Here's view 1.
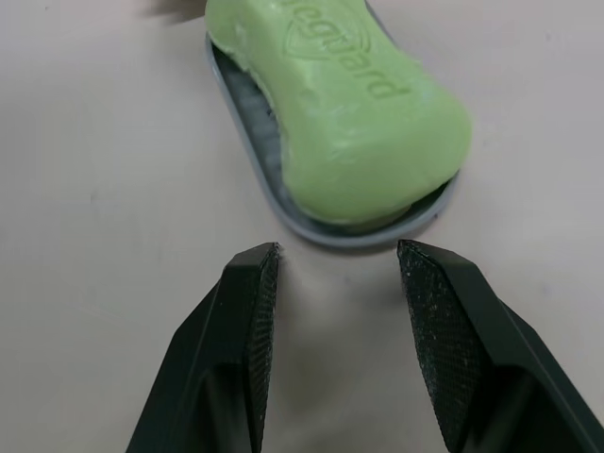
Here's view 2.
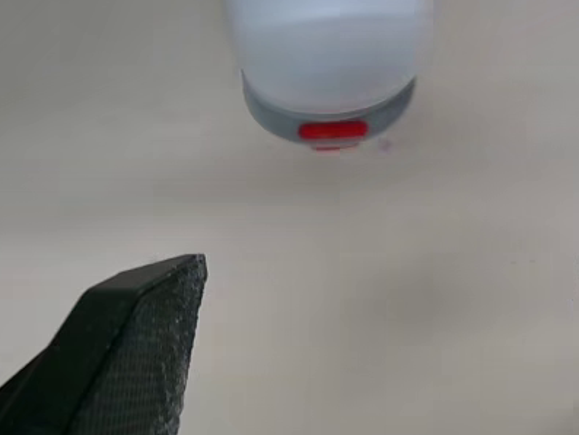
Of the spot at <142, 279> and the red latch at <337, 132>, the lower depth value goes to the spot at <142, 279>.
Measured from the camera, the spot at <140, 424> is 7cm away.
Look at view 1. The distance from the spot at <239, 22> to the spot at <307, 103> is 4cm.
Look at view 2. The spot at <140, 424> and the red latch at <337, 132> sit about 8cm from each other.
